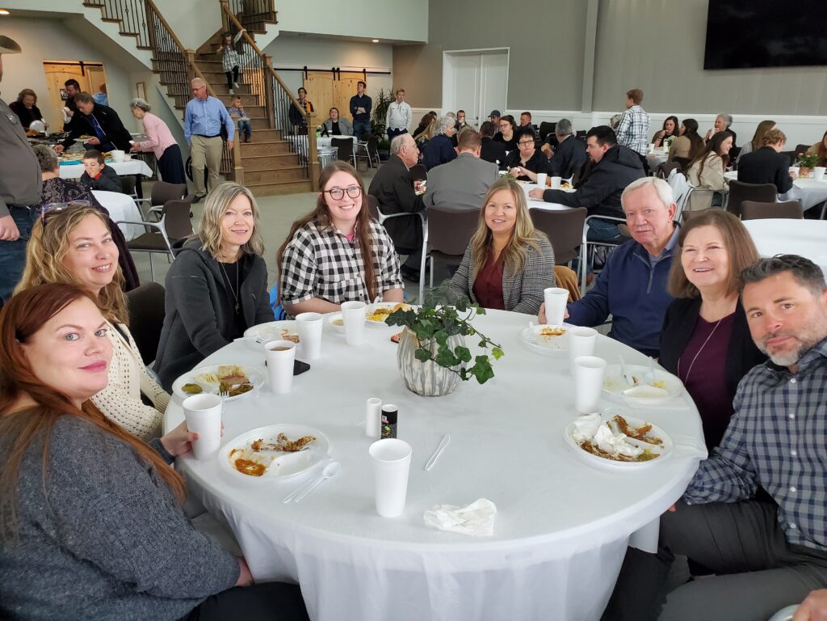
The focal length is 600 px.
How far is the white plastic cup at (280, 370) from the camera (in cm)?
161.4
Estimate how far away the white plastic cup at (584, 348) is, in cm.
174.1
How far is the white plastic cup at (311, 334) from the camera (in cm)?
186.5
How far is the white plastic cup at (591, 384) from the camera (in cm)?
150.7
